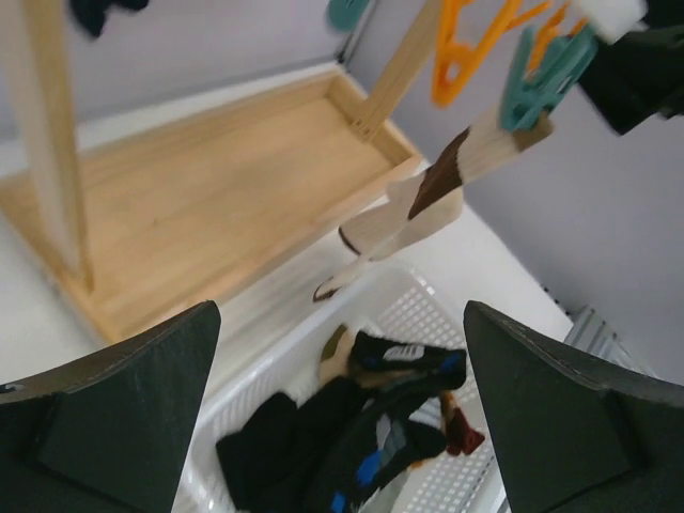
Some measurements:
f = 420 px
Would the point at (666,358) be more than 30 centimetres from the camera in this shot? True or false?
True.
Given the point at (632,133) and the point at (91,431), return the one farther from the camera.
The point at (632,133).
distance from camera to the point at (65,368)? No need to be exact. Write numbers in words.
Nine centimetres.
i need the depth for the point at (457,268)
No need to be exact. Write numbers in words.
Seventy-two centimetres.
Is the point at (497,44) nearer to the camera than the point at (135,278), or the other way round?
The point at (135,278).
